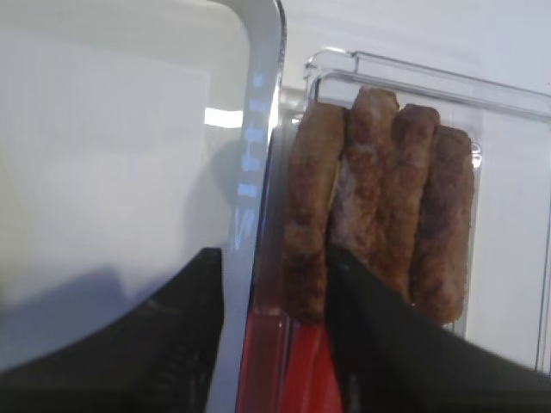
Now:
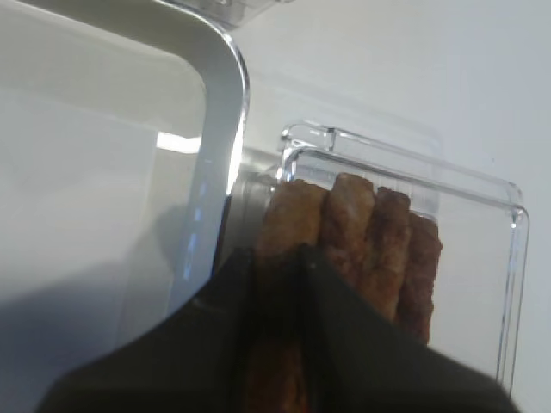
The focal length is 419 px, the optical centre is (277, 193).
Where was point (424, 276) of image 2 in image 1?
[449, 173]
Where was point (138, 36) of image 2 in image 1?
out of view
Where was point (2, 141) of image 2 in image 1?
[79, 89]
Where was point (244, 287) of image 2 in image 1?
on the gripper
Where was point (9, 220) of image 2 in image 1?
[92, 154]
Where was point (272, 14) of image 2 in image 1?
out of view
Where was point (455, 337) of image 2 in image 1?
[506, 259]
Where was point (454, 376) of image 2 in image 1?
on the gripper
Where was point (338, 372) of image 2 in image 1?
on the gripper
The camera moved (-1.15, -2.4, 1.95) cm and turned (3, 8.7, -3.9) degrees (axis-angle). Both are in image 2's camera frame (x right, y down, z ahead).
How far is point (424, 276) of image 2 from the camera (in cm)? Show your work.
Same point in image 1: (449, 173)
Lens distortion: small
Corrected for the turn = (449, 173) rotated by (-3, -8.7, 3.9) degrees = (379, 204)
Parallax in y = 204 - 276 = -72 px
Pixels from centre = 204 - 193 = 11 px
Depth = (focal length × move down - pixels from centre × move ahead) / parallax = (419 × (-2.4) - 11 × 1.95) / (-72) = (-1005.6 - 21.45) / (-72) = -1027.05 / (-72) = 14.3 cm
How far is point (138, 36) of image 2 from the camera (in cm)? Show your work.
Same point in image 1: out of view, so can't triangulate
Depth ≈ 17.2 cm
